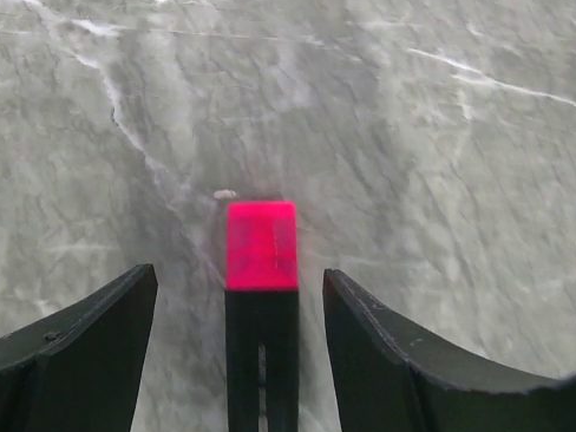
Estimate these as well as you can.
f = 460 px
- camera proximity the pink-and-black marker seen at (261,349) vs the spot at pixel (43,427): The spot at pixel (43,427).
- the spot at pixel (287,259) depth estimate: 0.170 m.
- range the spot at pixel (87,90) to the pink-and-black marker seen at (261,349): 0.129 m.
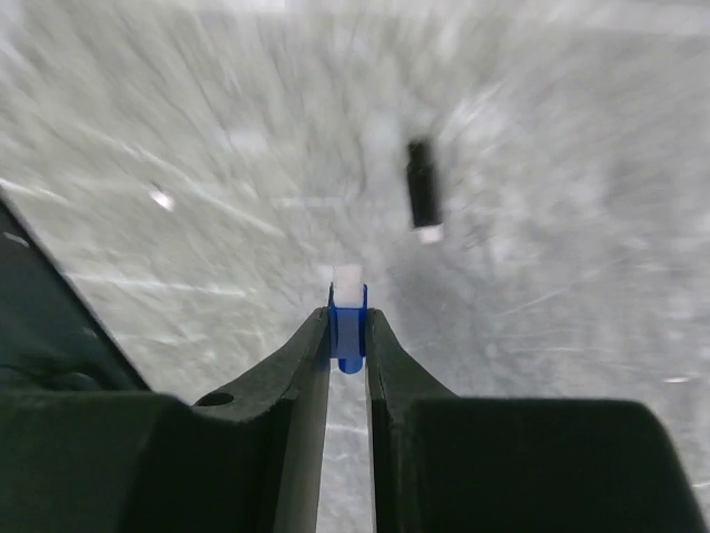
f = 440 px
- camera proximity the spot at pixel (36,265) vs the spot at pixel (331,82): The spot at pixel (331,82).
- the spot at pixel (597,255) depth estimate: 0.188 m.
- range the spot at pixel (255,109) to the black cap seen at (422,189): 0.073 m.
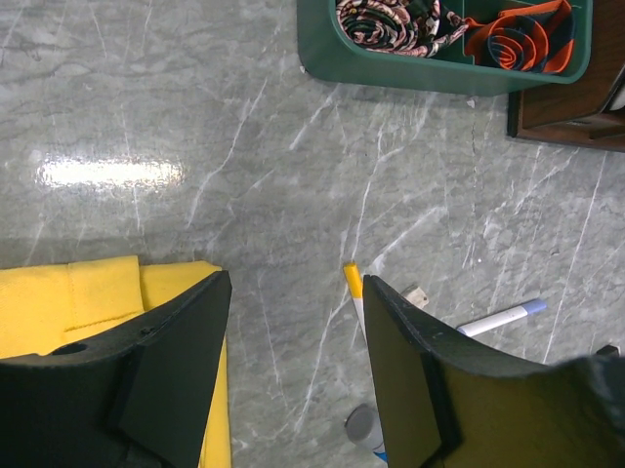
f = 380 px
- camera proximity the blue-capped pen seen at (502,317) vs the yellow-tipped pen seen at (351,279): The yellow-tipped pen.
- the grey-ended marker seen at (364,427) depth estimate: 0.335 m.
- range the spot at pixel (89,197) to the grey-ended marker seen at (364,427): 0.291 m.
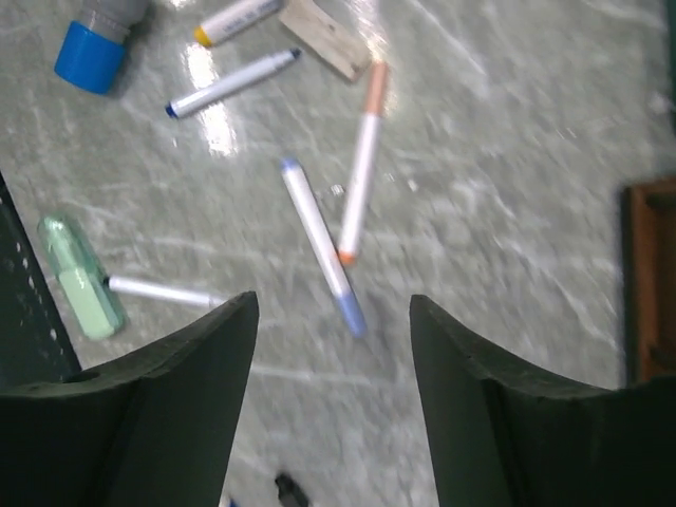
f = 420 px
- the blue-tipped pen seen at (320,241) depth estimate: 0.267 m.
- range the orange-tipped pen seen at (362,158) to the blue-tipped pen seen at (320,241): 0.058 m.
